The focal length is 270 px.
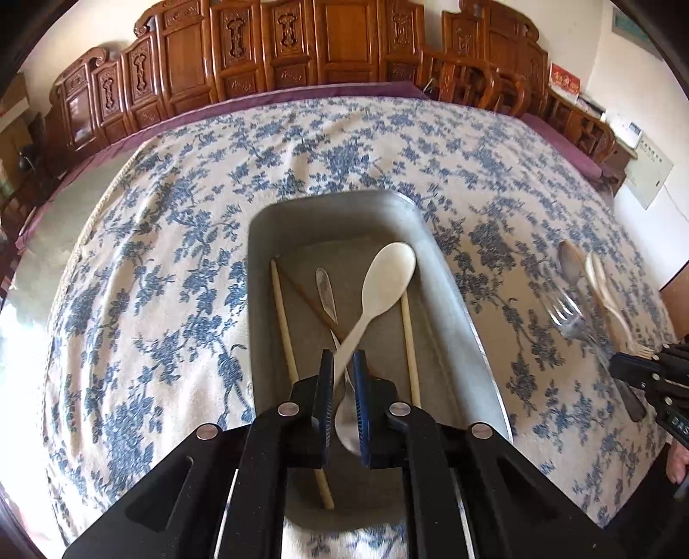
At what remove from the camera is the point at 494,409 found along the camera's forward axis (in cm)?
11.6

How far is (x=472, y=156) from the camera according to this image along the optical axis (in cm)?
33.9

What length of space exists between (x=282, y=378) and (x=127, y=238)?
0.268 m

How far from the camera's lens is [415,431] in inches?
2.70

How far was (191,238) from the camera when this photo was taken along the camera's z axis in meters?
0.241

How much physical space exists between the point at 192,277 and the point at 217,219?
76mm

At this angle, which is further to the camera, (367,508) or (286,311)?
(286,311)

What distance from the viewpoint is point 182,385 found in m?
0.165

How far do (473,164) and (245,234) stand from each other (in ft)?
1.068

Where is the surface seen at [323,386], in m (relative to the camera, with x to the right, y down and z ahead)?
(-0.008, 0.035, 0.094)

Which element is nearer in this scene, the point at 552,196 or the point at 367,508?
the point at 367,508

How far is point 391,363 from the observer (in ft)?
0.585

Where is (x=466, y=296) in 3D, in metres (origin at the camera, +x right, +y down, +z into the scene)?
(0.104, 0.003, 0.208)

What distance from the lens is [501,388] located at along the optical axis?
0.166m

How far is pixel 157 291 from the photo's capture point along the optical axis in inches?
8.13

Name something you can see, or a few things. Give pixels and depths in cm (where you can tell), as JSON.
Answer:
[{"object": "white plastic spoon", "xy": [385, 275]}, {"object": "grey metal tray", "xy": [439, 296], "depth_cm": 17.1}, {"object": "metal utensil", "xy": [325, 293], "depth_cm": 20.6}]

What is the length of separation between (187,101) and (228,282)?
119.0cm

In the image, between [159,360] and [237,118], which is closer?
[159,360]
